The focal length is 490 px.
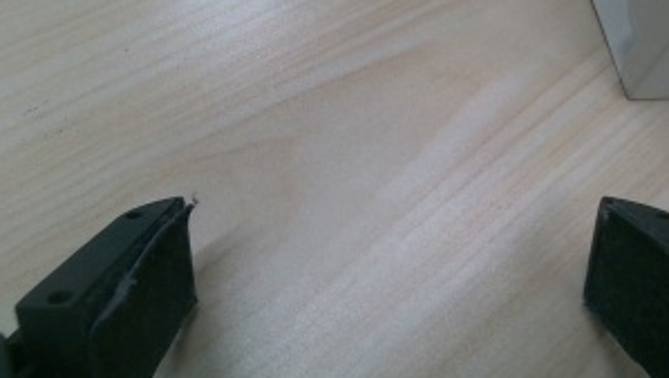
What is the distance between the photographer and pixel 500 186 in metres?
0.127

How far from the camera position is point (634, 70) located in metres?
0.137

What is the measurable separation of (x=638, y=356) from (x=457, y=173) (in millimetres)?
60

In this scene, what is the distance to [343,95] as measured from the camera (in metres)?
0.141

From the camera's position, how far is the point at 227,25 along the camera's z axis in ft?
0.505

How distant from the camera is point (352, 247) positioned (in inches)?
4.71

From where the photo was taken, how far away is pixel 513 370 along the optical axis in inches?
4.17

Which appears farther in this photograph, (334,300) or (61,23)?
(61,23)

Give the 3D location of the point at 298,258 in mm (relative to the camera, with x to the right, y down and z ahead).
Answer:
(-9, 17, 118)

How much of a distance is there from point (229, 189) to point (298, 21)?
6.2 cm

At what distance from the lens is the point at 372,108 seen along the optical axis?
13.9cm

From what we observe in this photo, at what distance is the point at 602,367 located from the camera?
0.348ft

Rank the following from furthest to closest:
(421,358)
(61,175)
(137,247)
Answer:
1. (61,175)
2. (421,358)
3. (137,247)

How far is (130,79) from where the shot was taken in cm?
14.4

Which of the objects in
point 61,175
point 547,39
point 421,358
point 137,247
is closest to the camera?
point 137,247

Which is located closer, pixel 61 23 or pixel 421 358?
pixel 421 358

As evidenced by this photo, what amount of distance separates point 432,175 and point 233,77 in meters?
0.065

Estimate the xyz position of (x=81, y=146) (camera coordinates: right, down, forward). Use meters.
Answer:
(-0.069, -0.012, 0.133)

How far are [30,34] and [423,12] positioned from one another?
124mm

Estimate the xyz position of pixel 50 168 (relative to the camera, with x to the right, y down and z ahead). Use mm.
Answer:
(-76, -5, 130)

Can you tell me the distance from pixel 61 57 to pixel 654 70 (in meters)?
0.171

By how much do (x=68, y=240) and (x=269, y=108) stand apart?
0.062 meters

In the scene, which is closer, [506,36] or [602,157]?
[602,157]
